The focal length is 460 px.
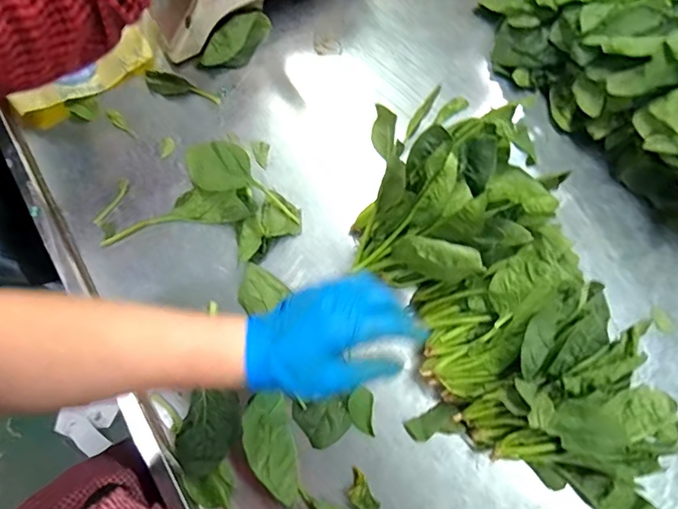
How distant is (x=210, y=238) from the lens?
1.913ft

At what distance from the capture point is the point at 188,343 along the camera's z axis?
366mm

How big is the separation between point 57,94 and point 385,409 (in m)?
0.589

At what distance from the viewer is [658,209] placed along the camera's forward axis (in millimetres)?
607

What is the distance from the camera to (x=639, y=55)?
52.3 cm

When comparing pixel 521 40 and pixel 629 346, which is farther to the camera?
pixel 521 40

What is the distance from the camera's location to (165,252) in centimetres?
57.9

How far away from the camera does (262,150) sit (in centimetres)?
61.7

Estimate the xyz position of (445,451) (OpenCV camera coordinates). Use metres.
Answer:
(0.121, 0.224, 0.525)

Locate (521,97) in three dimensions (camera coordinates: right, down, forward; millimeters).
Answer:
(254, -218, 648)

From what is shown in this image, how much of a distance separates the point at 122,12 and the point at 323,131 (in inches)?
12.10

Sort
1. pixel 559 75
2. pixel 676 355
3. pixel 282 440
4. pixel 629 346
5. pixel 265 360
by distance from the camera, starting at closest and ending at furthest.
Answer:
1. pixel 265 360
2. pixel 629 346
3. pixel 282 440
4. pixel 676 355
5. pixel 559 75

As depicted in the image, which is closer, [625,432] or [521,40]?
[625,432]

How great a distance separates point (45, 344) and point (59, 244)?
0.301m

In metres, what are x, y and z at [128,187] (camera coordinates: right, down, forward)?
(-0.276, -0.088, 0.602)

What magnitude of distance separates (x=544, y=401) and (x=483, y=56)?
1.580 feet

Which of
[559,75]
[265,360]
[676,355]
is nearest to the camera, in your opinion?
[265,360]

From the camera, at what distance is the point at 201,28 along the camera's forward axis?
621 millimetres

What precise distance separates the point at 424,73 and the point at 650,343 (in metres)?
0.457

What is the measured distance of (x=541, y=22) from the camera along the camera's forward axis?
0.609 metres

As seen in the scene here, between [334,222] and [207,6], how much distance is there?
327 millimetres

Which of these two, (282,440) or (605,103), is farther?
(605,103)

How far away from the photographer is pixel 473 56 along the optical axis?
67.2 cm
